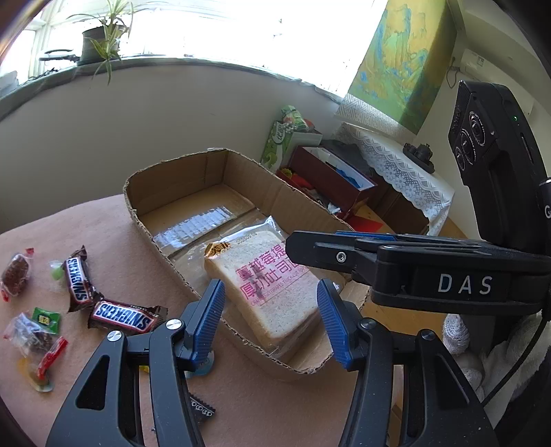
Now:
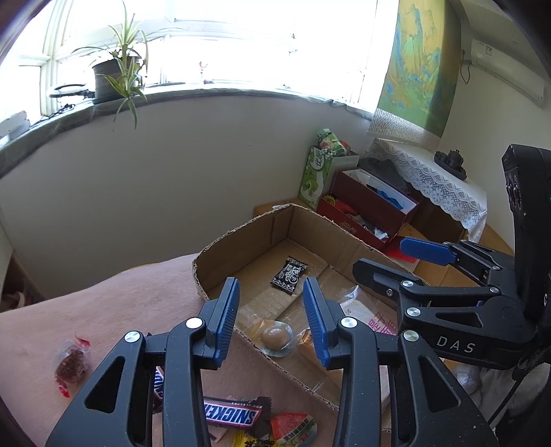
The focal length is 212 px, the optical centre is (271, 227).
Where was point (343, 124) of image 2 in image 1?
[310, 104]
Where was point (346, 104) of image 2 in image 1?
[315, 86]
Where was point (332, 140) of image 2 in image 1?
[295, 116]
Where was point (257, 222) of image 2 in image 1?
[190, 158]
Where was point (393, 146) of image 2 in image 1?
[360, 132]
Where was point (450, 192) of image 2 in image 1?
[413, 180]
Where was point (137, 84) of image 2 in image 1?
[116, 48]
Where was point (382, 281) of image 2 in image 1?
on the gripper
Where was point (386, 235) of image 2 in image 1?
[339, 209]
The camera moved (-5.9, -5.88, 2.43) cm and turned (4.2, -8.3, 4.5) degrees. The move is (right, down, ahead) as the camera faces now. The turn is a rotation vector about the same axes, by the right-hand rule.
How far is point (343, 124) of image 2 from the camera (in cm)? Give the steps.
In image 1: (310, 104)
Lens distortion: too large to triangulate
Depth by eye ≈ 79.3 cm
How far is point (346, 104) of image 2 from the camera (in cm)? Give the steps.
In image 1: (315, 86)
Lens distortion: too large to triangulate
Depth by eye ≈ 72.7 cm
